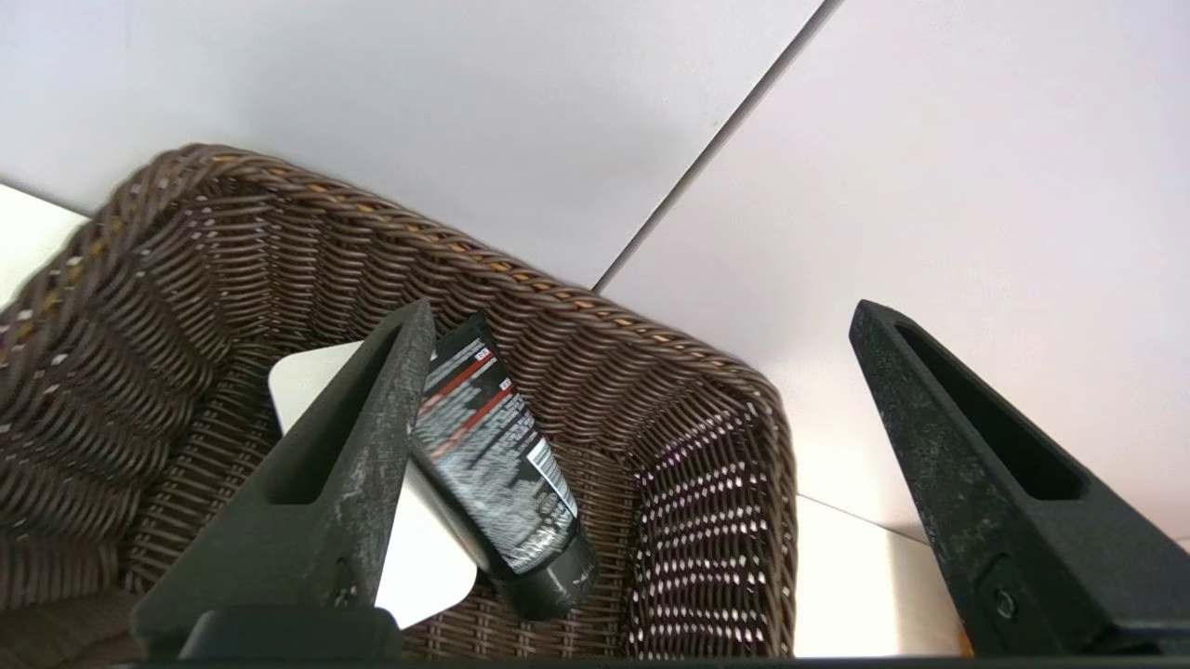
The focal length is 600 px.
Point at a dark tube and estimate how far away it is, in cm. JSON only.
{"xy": [497, 465], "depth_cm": 26.8}
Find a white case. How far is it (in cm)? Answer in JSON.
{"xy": [418, 557], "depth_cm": 24.8}
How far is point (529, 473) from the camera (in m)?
0.273
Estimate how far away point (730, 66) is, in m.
0.186
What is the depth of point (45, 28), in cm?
22.7
